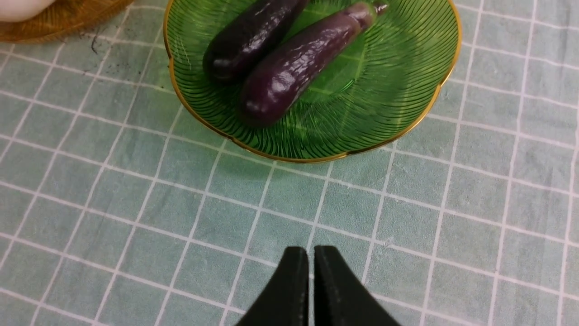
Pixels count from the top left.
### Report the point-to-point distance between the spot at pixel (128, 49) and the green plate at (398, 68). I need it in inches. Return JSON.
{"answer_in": 10}

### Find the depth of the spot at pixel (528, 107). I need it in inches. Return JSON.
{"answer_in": 14}

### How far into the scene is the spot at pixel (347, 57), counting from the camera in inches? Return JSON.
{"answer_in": 15}

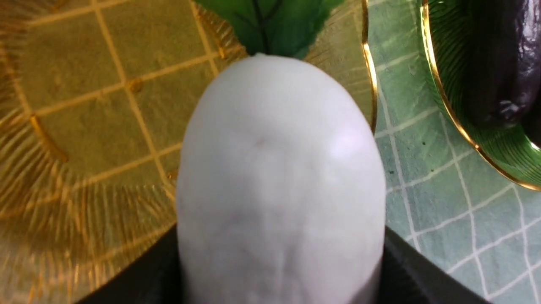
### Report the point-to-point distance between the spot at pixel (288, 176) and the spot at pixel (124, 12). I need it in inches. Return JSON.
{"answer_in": 7}

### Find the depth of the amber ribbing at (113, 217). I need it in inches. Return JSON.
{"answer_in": 8}

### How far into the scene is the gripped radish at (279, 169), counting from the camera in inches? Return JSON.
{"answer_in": 3}

